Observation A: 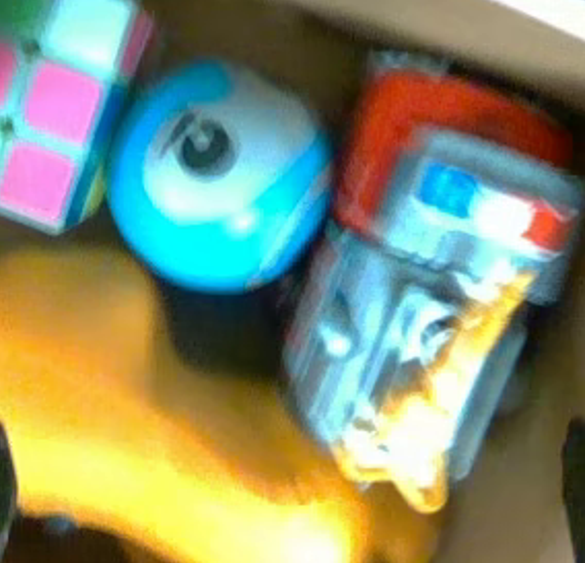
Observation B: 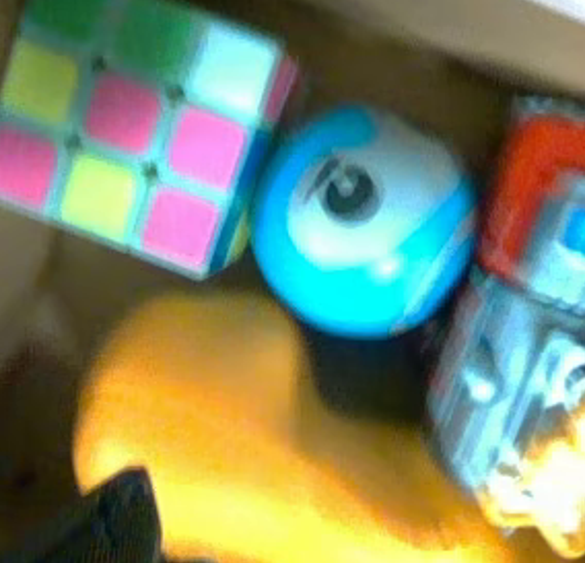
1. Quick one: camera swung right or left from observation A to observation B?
Left.
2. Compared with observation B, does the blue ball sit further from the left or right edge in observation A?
Right.
